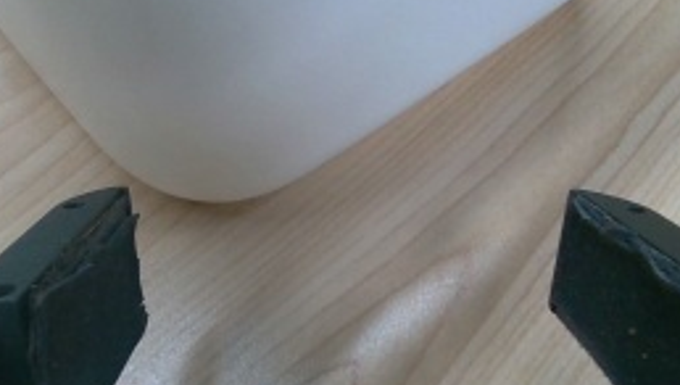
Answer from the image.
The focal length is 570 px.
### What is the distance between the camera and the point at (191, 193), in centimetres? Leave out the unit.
13.1

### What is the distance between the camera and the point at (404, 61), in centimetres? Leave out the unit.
12.9

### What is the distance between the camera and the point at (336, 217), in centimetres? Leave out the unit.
14.4

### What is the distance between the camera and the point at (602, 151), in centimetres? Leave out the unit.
16.0

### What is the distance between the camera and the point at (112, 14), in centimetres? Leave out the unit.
9.1

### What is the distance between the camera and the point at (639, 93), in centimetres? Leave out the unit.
17.2

